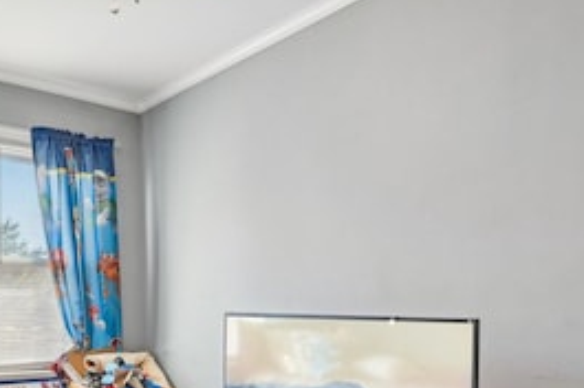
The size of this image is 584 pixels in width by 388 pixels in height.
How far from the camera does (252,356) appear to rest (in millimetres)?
2512

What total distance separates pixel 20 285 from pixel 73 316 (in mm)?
367

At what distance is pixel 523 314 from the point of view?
212 centimetres

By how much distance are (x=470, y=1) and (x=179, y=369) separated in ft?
7.65

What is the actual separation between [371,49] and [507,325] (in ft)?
4.12

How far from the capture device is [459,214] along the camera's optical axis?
7.64 feet

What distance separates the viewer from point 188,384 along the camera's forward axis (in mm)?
3288

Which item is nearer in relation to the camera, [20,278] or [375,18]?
[375,18]

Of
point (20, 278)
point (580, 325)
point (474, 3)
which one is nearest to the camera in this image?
point (580, 325)

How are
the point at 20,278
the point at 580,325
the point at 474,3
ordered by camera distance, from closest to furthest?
the point at 580,325
the point at 474,3
the point at 20,278

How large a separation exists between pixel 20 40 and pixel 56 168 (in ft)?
2.50

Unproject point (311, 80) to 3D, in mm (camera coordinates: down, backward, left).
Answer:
(-498, -2937, -54)

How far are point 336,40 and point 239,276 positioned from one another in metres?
1.21

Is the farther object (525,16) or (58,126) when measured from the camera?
(58,126)

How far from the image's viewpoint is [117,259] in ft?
11.8

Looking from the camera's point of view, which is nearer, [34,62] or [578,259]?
[578,259]

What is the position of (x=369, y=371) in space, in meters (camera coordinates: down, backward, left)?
(0.63, -2.09, -0.26)

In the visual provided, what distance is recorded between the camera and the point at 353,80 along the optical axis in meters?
2.77

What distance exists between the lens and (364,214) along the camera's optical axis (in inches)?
103

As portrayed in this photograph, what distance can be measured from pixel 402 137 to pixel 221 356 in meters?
1.46

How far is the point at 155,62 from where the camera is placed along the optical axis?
3.38 meters

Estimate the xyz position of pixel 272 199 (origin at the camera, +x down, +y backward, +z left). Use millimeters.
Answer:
(44, -3018, 123)

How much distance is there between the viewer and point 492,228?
224cm
